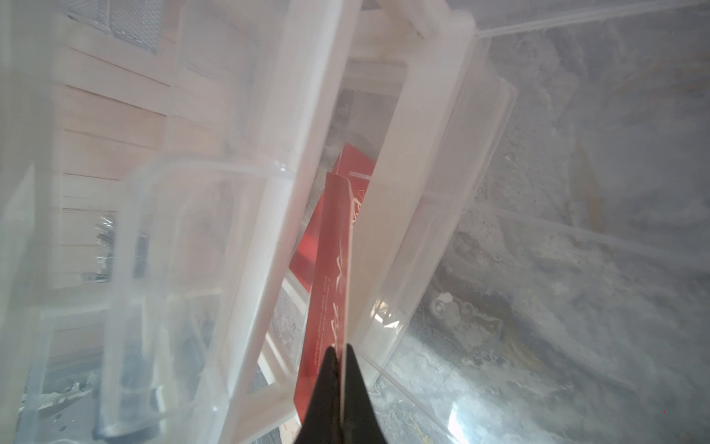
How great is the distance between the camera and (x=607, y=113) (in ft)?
0.404

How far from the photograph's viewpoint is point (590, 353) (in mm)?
123

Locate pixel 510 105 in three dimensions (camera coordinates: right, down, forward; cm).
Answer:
(10.4, -6.5, 15.2)

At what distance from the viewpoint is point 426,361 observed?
18.1cm

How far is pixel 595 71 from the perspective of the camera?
0.415 ft

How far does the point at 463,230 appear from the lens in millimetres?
167

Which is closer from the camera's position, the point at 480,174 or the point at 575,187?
the point at 575,187

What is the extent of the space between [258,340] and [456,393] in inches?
5.96

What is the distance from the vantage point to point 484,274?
0.157m

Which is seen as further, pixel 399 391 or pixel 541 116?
pixel 399 391

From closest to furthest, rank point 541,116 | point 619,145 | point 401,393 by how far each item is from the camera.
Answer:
point 619,145 < point 541,116 < point 401,393

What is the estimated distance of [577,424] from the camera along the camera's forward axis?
12.5cm

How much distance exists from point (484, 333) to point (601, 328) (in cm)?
5.4

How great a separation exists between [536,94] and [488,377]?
0.159 metres

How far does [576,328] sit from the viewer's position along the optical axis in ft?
0.416

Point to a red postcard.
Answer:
(331, 269)

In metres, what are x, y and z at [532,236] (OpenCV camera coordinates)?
(0.109, 0.010, 0.141)

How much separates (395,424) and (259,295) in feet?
0.620
